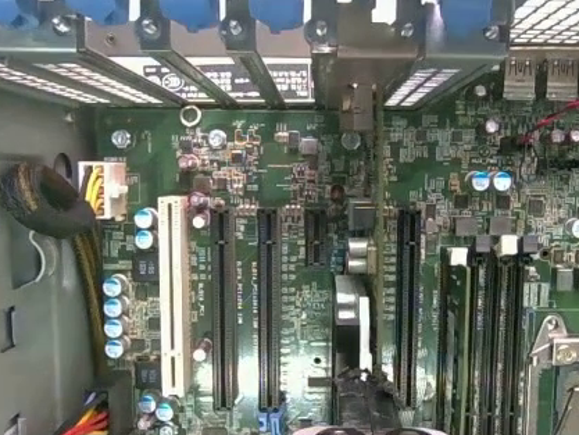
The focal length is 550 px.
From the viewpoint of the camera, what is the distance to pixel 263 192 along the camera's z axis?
0.797ft

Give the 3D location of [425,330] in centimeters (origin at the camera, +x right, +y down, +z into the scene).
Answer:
(6.2, 5.1, 24.2)

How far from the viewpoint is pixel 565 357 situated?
23.4 centimetres

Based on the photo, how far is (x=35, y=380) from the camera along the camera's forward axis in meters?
0.209

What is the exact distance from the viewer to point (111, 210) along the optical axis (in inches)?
9.04

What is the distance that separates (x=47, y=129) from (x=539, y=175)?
0.670ft

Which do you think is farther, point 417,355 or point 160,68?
point 417,355

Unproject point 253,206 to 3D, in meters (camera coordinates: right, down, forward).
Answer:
(-0.015, -0.005, 0.244)

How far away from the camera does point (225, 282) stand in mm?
245

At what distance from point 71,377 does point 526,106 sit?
226mm

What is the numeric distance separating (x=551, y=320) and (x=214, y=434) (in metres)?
0.163

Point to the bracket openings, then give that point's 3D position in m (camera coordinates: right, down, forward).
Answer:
(350,81), at (0.019, -0.042, 0.169)

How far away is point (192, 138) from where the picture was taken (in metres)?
0.243

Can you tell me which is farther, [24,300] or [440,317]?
[440,317]

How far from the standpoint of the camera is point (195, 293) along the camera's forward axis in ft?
0.810

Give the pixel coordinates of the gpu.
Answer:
(353,331)

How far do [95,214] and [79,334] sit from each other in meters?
0.062

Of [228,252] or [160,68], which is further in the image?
[228,252]

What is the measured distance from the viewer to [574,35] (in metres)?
0.181
